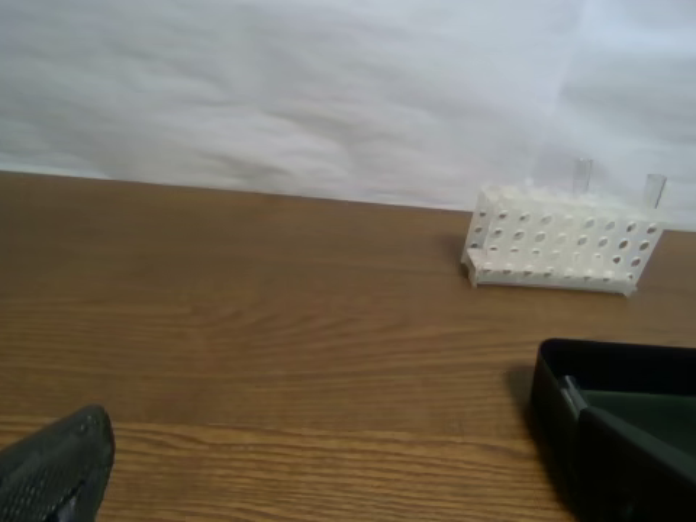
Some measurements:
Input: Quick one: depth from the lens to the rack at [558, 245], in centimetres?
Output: 47.1 cm
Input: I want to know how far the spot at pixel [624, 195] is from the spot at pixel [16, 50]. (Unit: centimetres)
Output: 79.2 cm
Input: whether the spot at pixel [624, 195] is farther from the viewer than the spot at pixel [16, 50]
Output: yep
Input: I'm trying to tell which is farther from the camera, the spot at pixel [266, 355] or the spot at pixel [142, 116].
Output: the spot at pixel [142, 116]
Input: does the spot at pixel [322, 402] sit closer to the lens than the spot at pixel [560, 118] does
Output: yep
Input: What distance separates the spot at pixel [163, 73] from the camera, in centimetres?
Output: 55.5 cm
